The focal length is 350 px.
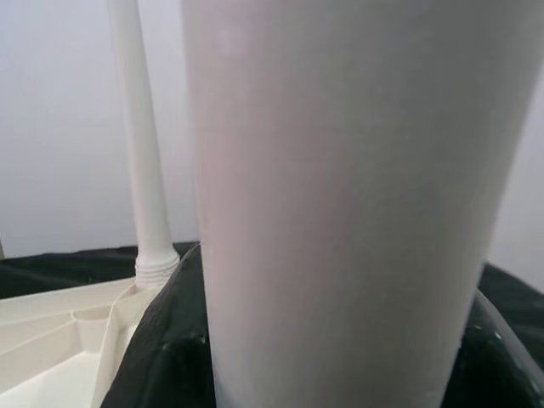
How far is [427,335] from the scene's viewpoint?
2.45 inches

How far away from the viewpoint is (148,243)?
346 millimetres

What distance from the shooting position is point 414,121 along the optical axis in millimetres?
48

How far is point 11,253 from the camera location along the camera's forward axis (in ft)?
1.835

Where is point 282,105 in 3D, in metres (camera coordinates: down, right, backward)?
(-0.013, 0.001, -0.048)

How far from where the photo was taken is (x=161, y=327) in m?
0.060

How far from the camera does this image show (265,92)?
1.91 inches

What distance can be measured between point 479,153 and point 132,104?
320 millimetres

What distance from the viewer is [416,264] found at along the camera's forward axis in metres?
0.056

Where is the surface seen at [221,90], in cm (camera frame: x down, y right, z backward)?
(-1.7, -0.8, -5.2)

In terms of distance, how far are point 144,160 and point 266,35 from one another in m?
0.313

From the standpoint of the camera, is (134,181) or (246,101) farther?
(134,181)

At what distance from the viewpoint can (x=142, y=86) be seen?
319 mm

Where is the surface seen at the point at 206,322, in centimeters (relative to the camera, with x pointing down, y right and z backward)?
(2.2, -1.2, -6.2)

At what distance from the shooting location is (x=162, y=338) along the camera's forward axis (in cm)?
5.9

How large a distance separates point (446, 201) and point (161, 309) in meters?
0.053

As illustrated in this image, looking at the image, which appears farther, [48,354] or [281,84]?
[48,354]

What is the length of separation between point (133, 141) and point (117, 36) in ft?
0.302

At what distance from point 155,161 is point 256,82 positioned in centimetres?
31.6

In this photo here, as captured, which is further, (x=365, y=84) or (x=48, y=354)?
(x=48, y=354)

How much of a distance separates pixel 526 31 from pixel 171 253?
0.358 metres
